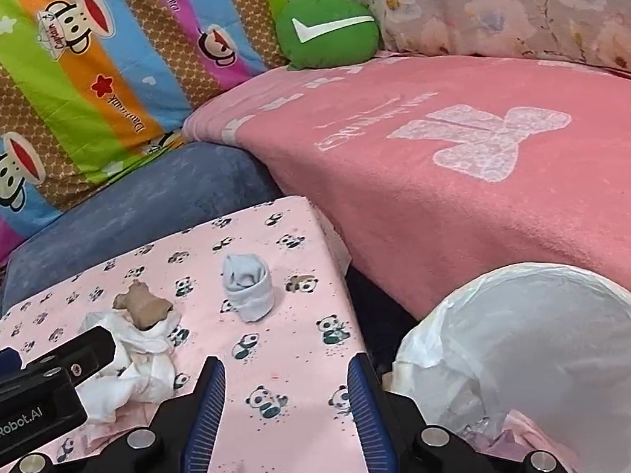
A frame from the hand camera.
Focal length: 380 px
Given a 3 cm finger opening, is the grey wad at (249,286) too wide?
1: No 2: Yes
2
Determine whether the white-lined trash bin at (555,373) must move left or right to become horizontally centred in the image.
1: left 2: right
1
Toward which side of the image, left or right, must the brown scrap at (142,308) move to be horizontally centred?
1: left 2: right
2
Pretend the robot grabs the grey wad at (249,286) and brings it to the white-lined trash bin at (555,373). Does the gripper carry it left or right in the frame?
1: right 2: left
1
